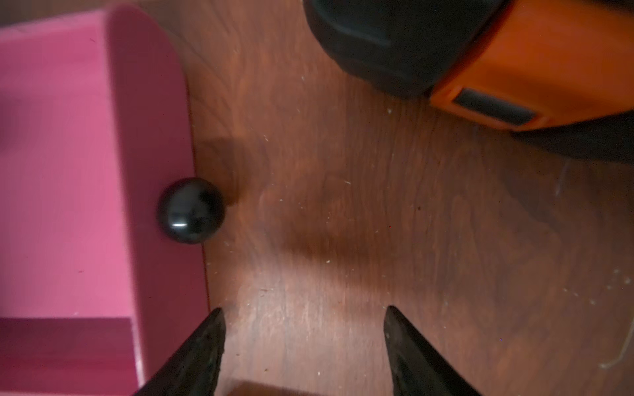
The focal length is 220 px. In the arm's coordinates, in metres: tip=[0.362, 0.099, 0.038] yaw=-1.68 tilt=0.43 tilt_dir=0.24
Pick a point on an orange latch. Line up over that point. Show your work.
Orange latch: pixel (531, 68)
Spot straight below the gripper: (315, 288)
Error right in the image ≈ 0.058 m
Error up in the image ≈ 0.082 m
Image right, in the arm's axes = (cos(yaw), sin(yaw)) = (cos(-1.68), sin(-1.68)) = (-0.109, -0.994)
Image up, in the arm's axes = (-sin(yaw), cos(yaw)) = (0.994, -0.109)
Move = error right × image right + error up × image up = 0.058 × (-0.109, -0.994) + 0.082 × (0.994, -0.109) = (0.075, -0.067) m
New position = tip + move = (0.362, 0.099) + (0.075, -0.067) = (0.437, 0.032) m
Distance to move = √(0.075² + (-0.067)²) = 0.101 m
Already lined up (within 0.02 m)? 0.101 ≥ 0.02, so no
